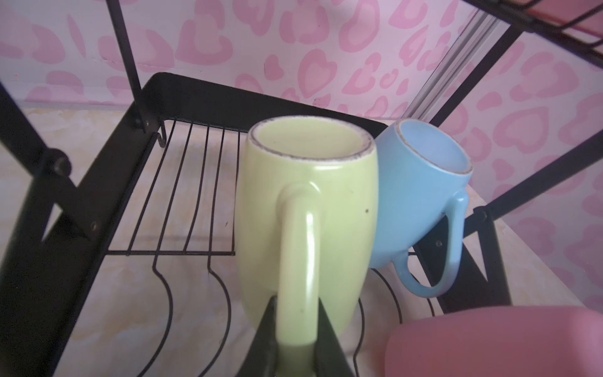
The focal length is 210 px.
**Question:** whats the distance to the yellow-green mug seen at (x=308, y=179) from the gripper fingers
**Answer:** 5.6 centimeters

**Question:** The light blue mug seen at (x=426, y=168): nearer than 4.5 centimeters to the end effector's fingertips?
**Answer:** no

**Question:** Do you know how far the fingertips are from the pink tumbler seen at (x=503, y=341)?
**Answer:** 9.5 centimeters

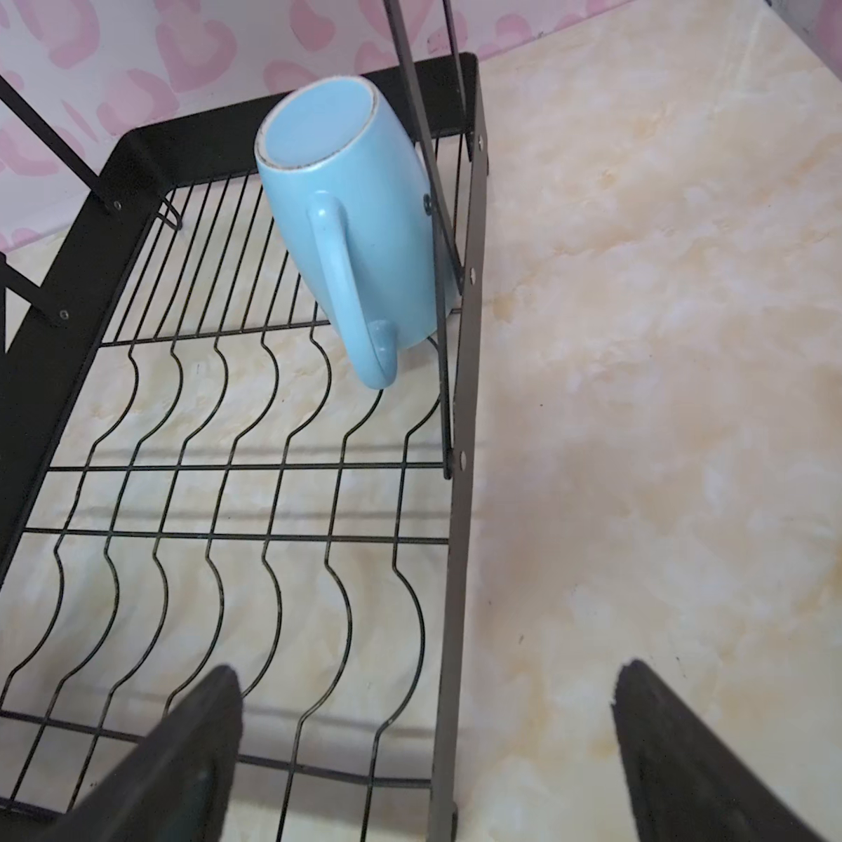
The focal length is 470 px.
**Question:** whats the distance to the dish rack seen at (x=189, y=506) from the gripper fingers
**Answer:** 22.4 centimeters

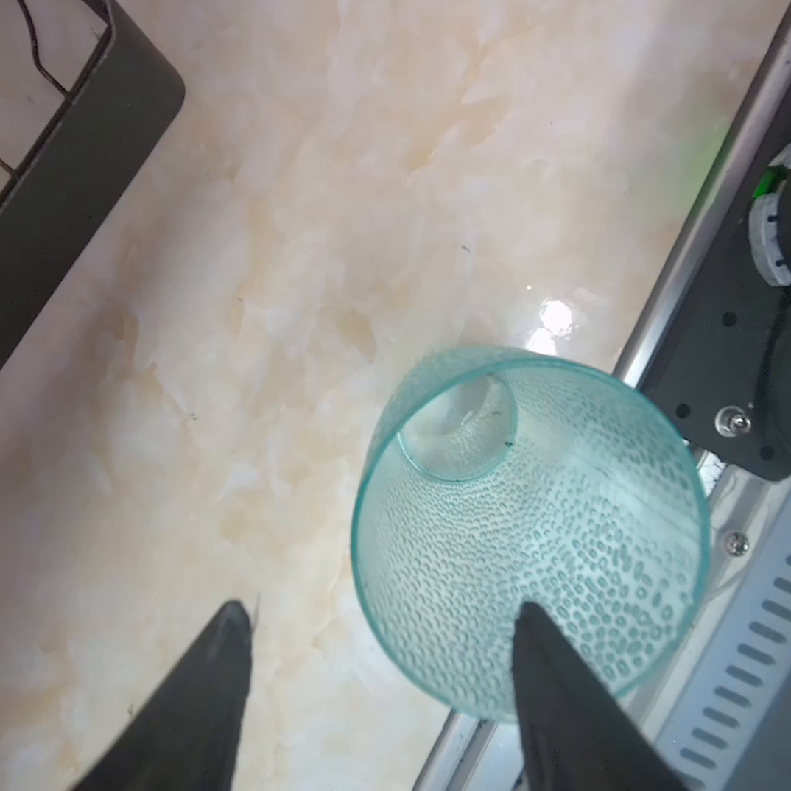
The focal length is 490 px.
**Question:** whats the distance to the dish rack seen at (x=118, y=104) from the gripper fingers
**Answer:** 16.5 centimeters

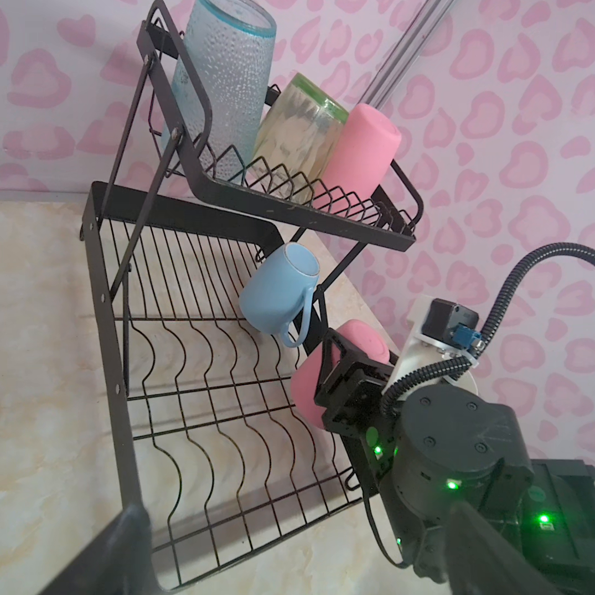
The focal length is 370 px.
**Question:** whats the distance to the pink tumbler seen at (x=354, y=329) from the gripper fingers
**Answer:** 33.1 centimeters

